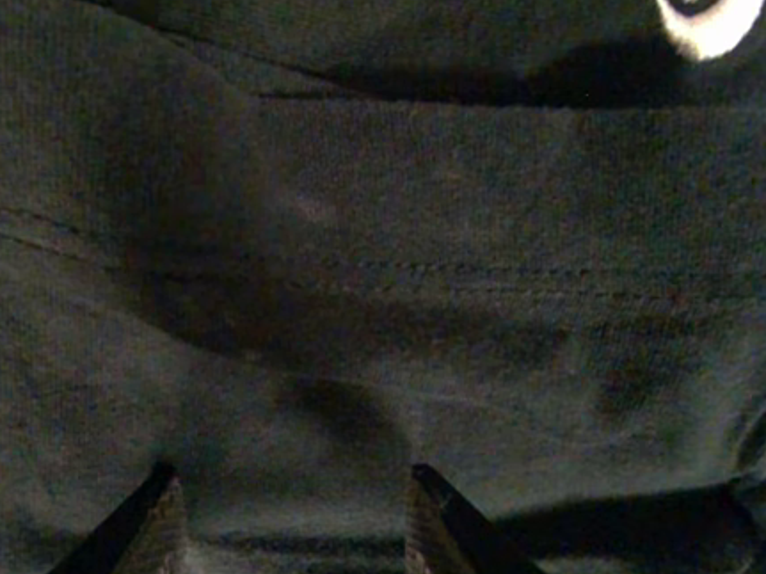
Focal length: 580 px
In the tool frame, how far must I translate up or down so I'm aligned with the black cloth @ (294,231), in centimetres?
The gripper should go 4.1 cm up.
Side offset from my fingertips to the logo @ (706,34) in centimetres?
6.3 cm to the right or so.
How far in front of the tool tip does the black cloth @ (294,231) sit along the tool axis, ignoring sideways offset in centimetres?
1.6 cm forward.
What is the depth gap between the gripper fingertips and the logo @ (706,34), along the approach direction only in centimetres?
2.6 cm forward.
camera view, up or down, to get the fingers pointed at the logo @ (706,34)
Looks like up.
